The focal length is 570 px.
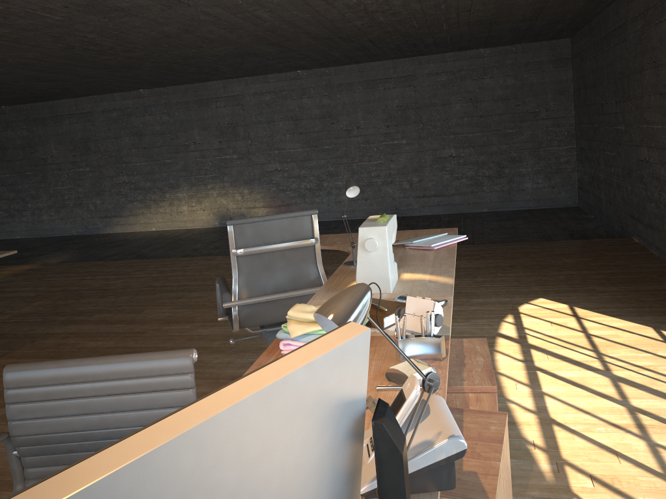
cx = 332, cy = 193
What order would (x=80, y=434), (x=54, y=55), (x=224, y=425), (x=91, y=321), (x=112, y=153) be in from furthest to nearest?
(x=112, y=153)
(x=54, y=55)
(x=91, y=321)
(x=80, y=434)
(x=224, y=425)

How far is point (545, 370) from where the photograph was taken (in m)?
3.10

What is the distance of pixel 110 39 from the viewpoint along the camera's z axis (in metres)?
5.73

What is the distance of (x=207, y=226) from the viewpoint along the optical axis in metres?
10.5

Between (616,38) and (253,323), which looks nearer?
(253,323)

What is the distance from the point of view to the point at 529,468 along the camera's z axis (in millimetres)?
2240

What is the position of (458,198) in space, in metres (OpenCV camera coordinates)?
(2.05, 0.08, 9.40)

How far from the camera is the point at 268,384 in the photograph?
56 centimetres

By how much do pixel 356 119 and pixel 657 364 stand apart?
23.2 ft

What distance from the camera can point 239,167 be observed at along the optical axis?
33.4 feet

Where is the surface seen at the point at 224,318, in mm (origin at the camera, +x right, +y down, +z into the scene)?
(-559, 642, 2962)

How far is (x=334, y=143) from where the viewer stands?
9759 mm

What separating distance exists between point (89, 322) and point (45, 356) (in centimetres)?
74

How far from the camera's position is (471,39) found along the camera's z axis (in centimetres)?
798

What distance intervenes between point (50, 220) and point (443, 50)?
806cm

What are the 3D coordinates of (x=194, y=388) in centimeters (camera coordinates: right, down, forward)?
(-35, 48, 143)

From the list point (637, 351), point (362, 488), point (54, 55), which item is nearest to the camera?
point (362, 488)

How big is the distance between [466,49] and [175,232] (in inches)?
229

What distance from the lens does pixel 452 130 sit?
30.5ft

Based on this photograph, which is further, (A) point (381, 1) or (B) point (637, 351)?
(A) point (381, 1)

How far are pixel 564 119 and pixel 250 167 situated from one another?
5249 millimetres

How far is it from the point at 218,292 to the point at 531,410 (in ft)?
5.37

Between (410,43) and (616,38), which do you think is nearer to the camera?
(616,38)
